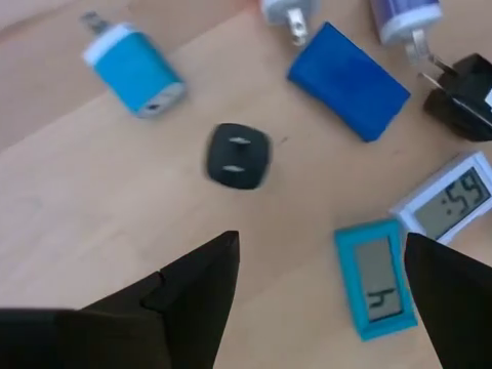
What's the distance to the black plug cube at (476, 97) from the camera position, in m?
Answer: 0.18
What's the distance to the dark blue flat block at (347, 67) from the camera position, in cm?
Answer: 18
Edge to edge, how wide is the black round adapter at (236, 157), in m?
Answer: 0.03
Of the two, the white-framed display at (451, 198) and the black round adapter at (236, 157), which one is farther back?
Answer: white-framed display
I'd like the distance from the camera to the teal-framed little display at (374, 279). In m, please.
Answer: 0.19
